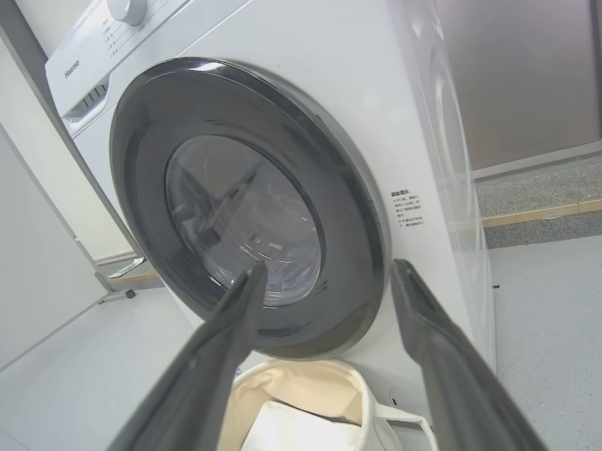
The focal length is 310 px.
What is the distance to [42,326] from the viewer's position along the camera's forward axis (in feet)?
5.968

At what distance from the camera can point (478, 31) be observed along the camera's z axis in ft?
3.046

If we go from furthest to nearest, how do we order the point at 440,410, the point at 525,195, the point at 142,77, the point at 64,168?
the point at 64,168 → the point at 525,195 → the point at 142,77 → the point at 440,410

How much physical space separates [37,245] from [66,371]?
761mm

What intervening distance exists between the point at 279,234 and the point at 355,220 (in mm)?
175

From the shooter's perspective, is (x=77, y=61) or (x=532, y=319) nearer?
(x=77, y=61)

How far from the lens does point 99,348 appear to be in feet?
5.050

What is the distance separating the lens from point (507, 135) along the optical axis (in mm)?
1019

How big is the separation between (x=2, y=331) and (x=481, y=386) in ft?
7.546

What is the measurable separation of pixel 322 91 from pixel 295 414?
22.52 inches

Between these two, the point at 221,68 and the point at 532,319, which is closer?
the point at 221,68

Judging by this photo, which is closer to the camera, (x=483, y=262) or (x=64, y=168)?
(x=483, y=262)

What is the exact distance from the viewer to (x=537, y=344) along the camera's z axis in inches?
23.64

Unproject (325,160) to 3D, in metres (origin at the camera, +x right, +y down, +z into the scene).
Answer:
(0.026, -0.071, 0.334)

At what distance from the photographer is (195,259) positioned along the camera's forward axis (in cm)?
61.0

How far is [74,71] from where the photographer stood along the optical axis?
1.738ft

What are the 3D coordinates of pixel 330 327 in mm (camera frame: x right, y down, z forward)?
(44, 151, 455)

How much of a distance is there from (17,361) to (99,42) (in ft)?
6.831

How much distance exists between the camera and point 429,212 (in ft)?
1.128

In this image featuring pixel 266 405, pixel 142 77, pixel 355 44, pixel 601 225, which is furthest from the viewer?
pixel 601 225

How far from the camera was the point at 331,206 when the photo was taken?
1.207 feet

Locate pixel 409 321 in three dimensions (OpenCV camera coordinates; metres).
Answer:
(0.030, 0.026, 0.082)

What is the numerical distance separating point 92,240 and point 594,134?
2.688 m
